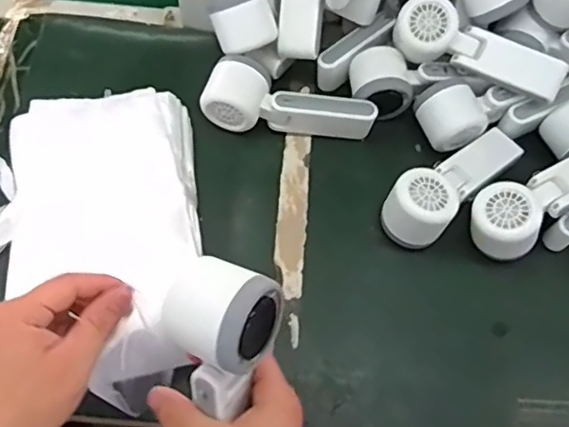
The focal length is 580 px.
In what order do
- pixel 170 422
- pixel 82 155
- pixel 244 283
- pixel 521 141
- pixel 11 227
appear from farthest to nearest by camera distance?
pixel 521 141
pixel 82 155
pixel 11 227
pixel 170 422
pixel 244 283

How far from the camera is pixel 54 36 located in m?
0.615

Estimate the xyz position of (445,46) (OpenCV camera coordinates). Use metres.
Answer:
(0.155, -0.161, 0.560)

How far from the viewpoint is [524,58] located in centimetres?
55.9

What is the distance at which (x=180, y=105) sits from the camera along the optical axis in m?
0.562

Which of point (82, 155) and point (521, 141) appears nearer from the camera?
point (82, 155)

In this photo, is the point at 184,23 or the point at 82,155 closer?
the point at 82,155

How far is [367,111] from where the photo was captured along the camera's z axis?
0.560m

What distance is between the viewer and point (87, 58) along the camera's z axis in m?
0.611

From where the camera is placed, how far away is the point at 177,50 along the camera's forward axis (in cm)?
62.0

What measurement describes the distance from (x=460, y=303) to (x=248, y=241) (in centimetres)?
20.0

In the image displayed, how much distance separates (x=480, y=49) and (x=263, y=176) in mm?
244

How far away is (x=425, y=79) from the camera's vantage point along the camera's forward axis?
58.6 cm

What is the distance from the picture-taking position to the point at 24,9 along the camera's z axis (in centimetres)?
64.8

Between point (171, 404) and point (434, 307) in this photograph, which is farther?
point (434, 307)

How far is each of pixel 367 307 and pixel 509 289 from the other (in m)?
0.130

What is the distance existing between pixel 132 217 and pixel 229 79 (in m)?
0.168

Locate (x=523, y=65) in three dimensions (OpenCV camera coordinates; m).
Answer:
(0.228, -0.142, 0.557)

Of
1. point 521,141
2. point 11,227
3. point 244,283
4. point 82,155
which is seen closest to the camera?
point 244,283

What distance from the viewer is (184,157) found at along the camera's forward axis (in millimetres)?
539

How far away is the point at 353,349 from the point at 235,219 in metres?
0.161

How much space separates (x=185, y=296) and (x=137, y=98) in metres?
0.275

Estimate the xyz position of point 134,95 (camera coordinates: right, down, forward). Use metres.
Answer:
(-0.142, -0.111, 0.548)
